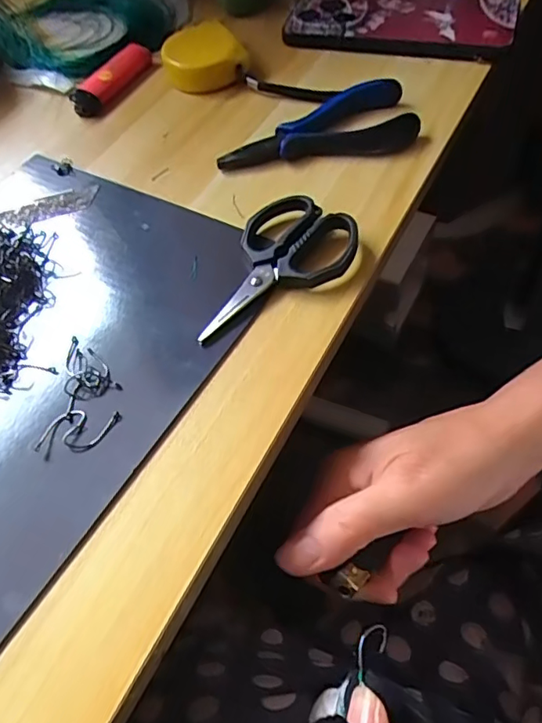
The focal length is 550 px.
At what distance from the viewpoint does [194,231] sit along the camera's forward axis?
30.5 centimetres

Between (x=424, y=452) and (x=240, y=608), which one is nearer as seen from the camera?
(x=424, y=452)

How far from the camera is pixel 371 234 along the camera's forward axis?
30.0 cm

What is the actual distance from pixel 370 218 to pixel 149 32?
0.868ft

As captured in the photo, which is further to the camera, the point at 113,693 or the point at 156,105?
the point at 156,105

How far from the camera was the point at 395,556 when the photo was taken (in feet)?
0.864

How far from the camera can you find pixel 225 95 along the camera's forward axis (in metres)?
0.381

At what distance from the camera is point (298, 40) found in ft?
1.337

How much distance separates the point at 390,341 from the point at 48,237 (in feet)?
3.242

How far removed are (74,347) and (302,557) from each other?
14.5 cm

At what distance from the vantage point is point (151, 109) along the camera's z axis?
38.4cm

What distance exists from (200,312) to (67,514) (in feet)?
0.363

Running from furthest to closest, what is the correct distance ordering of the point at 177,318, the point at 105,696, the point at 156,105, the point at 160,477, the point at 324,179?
the point at 156,105
the point at 324,179
the point at 177,318
the point at 160,477
the point at 105,696

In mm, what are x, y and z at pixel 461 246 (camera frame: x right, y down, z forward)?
(494, -298, 1414)

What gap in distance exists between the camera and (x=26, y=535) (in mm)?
215

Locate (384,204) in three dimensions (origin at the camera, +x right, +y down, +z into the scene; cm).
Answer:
(6.6, -9.1, 31.7)

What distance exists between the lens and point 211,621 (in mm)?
458

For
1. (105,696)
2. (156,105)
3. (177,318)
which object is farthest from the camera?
(156,105)

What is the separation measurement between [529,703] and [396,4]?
511 millimetres

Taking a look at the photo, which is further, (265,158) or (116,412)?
(265,158)

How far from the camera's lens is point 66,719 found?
0.582 ft

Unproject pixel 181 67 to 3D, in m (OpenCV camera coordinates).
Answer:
(-0.063, -0.205, 0.381)

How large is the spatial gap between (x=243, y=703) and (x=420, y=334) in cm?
96.3
